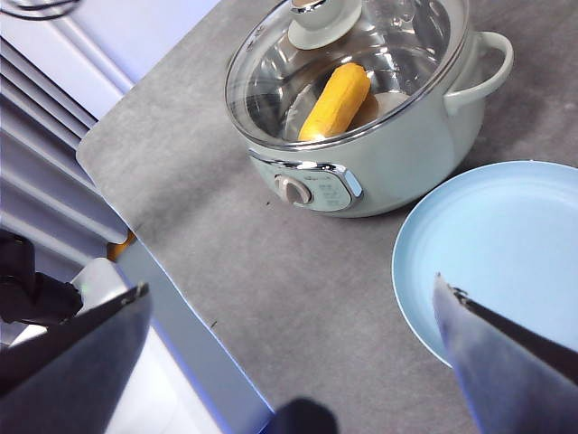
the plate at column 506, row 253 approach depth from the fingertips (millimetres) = 203
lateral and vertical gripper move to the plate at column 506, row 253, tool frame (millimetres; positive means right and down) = (182, 86)
